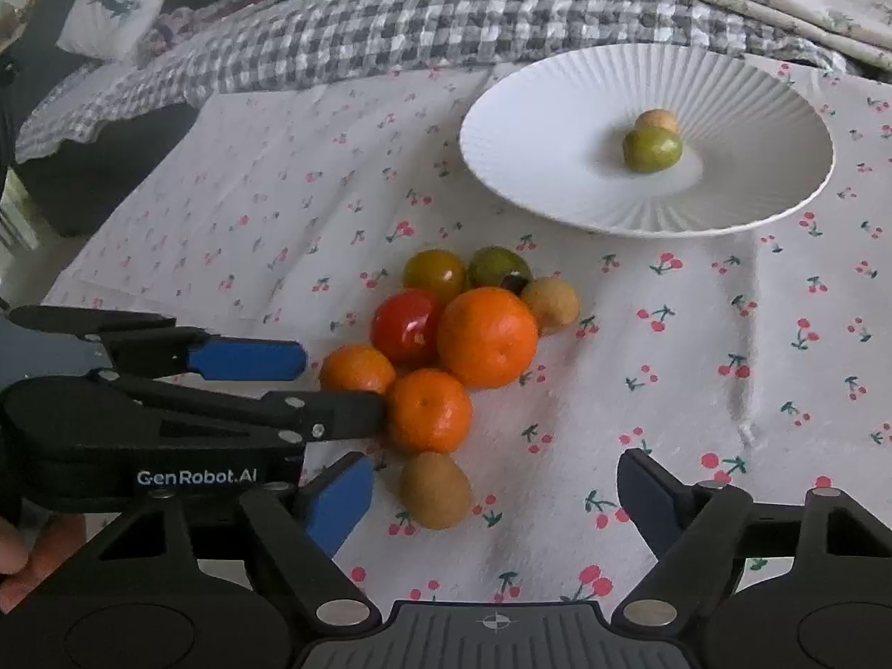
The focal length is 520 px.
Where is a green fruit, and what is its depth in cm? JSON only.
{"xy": [650, 147], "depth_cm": 27.5}
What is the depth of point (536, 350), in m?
0.216
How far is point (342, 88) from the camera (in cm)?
46.7
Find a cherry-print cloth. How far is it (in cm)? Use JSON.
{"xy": [869, 344], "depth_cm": 19.4}
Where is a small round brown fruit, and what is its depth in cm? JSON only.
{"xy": [436, 493], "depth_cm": 17.9}
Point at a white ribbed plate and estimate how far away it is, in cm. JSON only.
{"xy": [541, 138], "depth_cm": 30.5}
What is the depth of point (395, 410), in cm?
19.8
